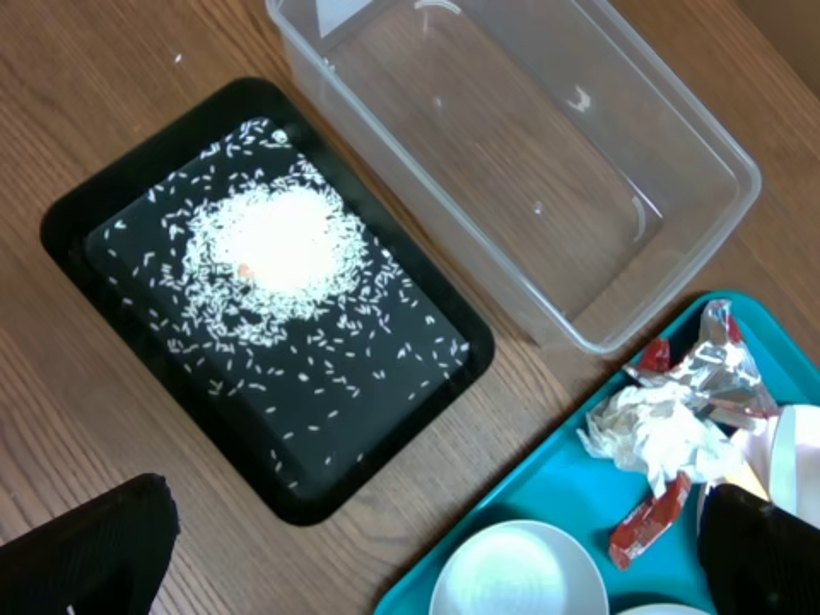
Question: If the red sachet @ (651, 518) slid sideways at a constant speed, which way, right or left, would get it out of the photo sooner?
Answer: right

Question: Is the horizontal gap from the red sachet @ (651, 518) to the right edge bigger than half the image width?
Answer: no

